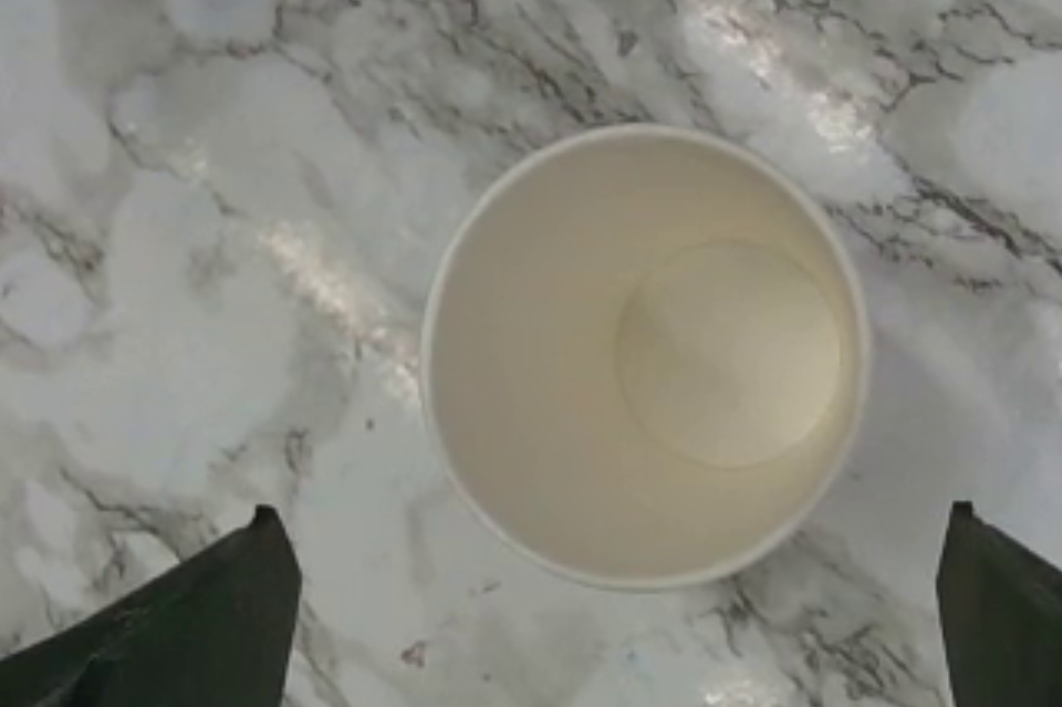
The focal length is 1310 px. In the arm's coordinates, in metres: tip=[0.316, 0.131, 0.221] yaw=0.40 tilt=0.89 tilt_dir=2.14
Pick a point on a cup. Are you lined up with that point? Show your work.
Cup: pixel (645, 336)
Where the gripper would land if lowered vertically: (799, 461)
Gap right in the image ≈ -0.042 m
Gap up in the image ≈ 0.034 m
Image right, in the arm's axes = (cos(yaw), sin(yaw)) = (cos(0.40), sin(0.40)) = (0.921, 0.389)
Image up, in the arm's axes = (-sin(yaw), cos(yaw)) = (-0.389, 0.921)
Move = gap right × image right + gap up × image up = -0.042 × (0.921, 0.389) + 0.034 × (-0.389, 0.921) = (-0.052, 0.015) m
Goal = tip + move = (0.316, 0.131) + (-0.052, 0.015) = (0.264, 0.146) m
Length of the move = √((-0.052)² + 0.015²) = 0.054 m
Lined up (within 0.02 m)? 0.054 ≥ 0.02, so no
